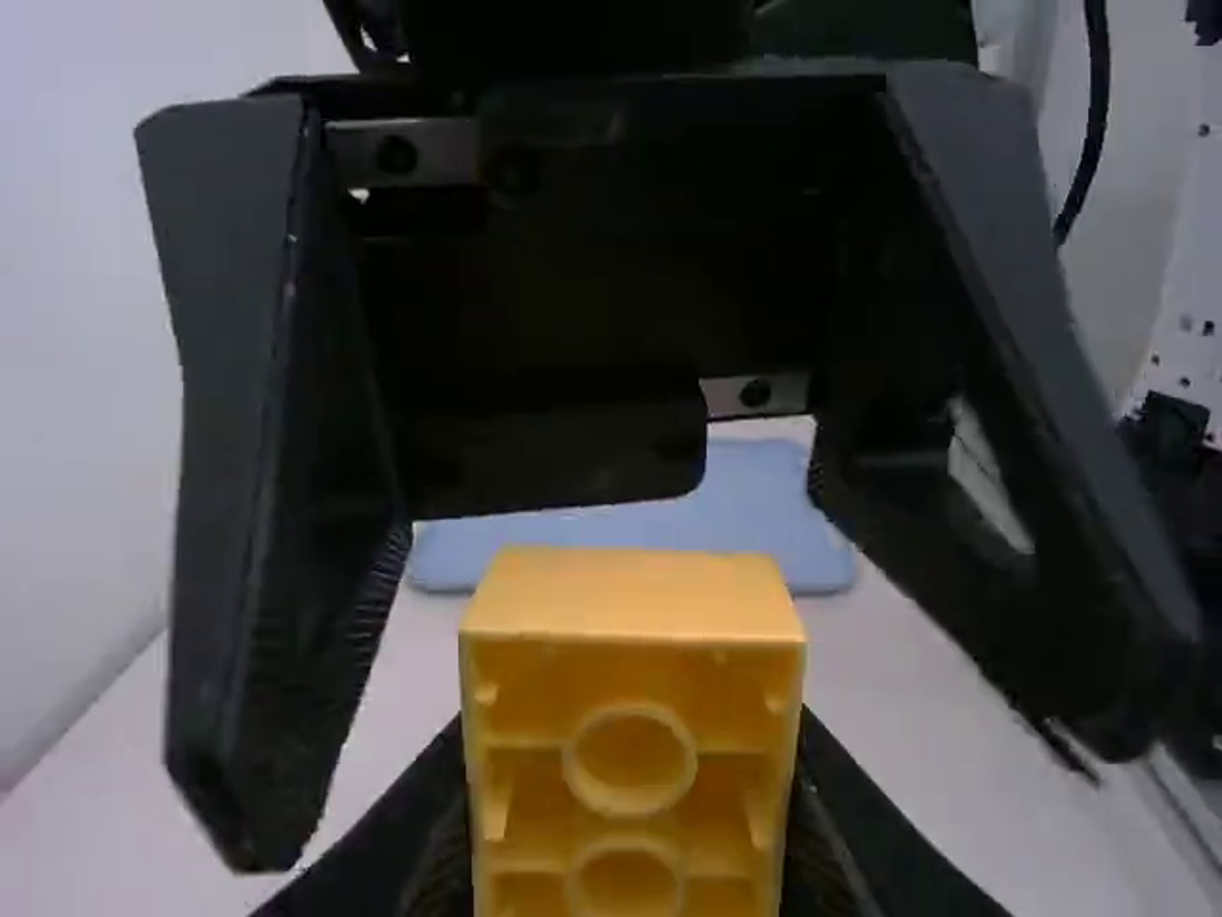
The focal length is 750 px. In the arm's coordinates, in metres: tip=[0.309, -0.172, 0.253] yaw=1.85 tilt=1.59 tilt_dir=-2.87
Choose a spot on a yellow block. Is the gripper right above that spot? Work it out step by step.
Yellow block: pixel (632, 621)
Going straight down, the gripper lands at: (631, 736)
Offset right in the picture ~ 0.002 m
Offset up in the picture ~ -0.010 m (measured in the arm's xy plane; from this camera angle, the point appears above the landing spot)
Picture right, in the arm's axes = (cos(yaw), sin(yaw)) = (cos(1.85), sin(1.85)) = (-0.276, 0.961)
Picture up, in the arm's axes = (-sin(yaw), cos(yaw)) = (-0.961, -0.276)
Move = offset right * picture right + offset up * picture up = 0.002 * (-0.276, 0.961) + (-0.010) * (-0.961, -0.276) = (0.009, 0.005) m
Target = tip + move = (0.309, -0.172) + (0.009, 0.005) = (0.318, -0.167) m
Length of the move = sqrt(0.009**2 + 0.005**2) = 0.010 m
Lined up (within 0.02 m)? 0.010 < 0.02, so yes
